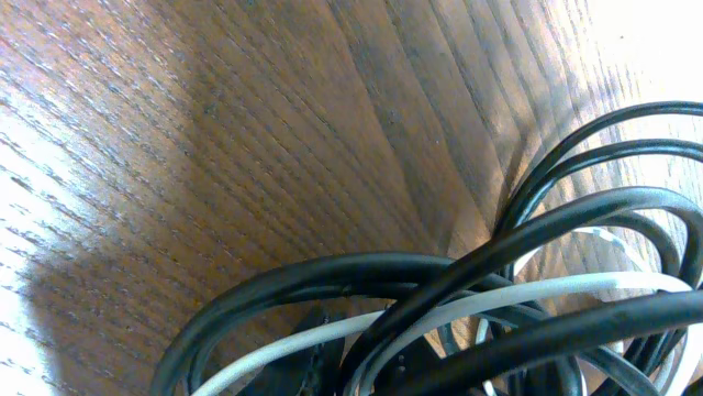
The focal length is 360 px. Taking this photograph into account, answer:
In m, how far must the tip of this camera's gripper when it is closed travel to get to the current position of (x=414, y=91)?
0.066

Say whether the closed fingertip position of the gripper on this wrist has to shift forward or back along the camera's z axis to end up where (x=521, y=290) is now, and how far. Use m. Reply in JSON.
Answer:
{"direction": "back", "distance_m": 0.020}

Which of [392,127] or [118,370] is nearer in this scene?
[118,370]

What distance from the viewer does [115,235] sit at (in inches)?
2.78

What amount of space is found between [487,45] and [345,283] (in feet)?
0.277

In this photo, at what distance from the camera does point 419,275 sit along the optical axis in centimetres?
8.3

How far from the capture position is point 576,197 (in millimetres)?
151

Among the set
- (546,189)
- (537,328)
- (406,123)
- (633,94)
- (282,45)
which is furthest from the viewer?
(633,94)

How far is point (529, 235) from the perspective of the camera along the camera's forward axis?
72mm

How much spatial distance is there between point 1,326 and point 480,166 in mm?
124

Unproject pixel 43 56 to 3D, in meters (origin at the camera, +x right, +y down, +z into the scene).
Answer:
(-0.053, -0.024, 0.060)

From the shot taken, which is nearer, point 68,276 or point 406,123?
point 68,276

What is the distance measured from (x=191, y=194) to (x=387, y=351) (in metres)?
0.054

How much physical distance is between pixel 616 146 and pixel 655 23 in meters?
0.074

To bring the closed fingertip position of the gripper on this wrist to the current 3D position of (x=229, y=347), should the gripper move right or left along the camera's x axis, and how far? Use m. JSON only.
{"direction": "left", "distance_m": 0.029}

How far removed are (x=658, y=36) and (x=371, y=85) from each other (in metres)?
0.158

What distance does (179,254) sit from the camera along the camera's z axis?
0.077 m

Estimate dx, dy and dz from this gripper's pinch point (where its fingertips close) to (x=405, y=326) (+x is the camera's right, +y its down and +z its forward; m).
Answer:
(0.012, -0.007, -0.020)

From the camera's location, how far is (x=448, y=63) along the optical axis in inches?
4.10

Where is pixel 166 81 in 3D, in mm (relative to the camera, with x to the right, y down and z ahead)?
(-37, -23, 70)

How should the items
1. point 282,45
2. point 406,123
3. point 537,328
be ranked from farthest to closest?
point 406,123, point 282,45, point 537,328

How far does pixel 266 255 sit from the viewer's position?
0.286 ft

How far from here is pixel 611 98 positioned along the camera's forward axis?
0.152m

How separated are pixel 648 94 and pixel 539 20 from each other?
0.294 feet

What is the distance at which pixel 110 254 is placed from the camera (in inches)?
2.78

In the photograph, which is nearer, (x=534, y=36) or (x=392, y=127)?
(x=392, y=127)

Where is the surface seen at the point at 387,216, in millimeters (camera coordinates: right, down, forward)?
(9, 5, 103)
